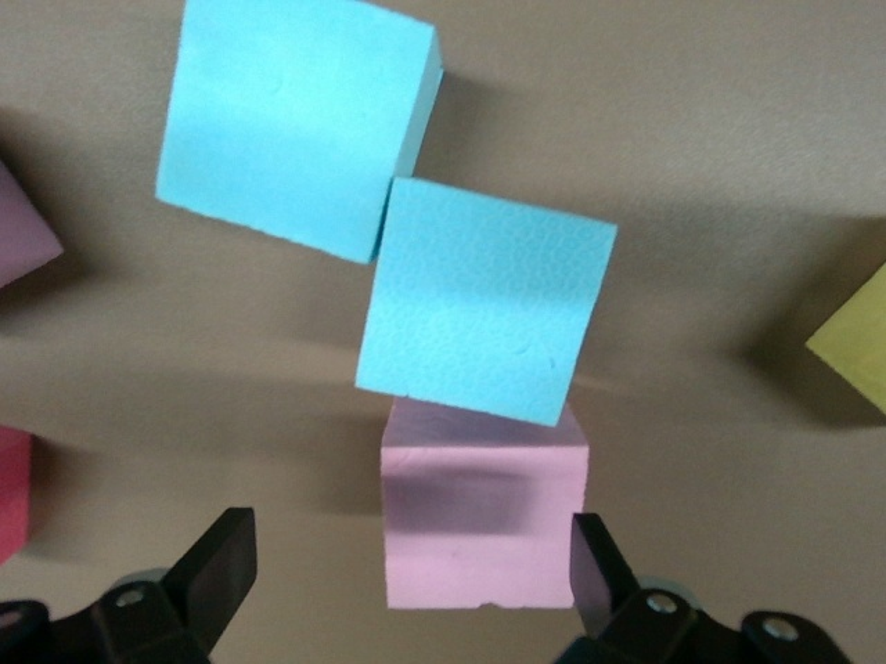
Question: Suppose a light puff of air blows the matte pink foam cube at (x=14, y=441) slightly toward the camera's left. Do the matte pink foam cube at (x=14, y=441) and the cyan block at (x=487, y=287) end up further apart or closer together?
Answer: further apart

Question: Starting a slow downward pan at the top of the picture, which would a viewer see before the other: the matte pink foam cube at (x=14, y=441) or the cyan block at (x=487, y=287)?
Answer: the cyan block

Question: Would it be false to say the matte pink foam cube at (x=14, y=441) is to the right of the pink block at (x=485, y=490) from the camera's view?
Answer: yes

